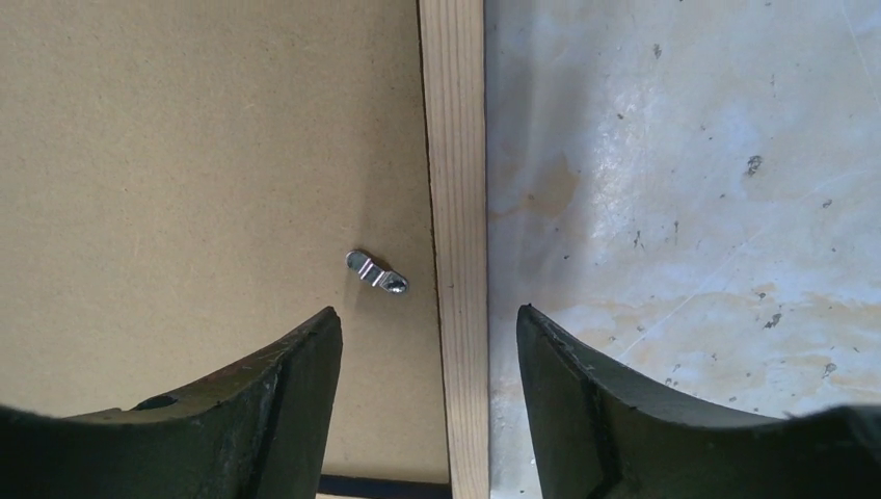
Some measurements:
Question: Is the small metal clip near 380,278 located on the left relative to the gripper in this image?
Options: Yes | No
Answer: Yes

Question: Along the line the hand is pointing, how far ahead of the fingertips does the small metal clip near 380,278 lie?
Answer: 1.0 centimetres.

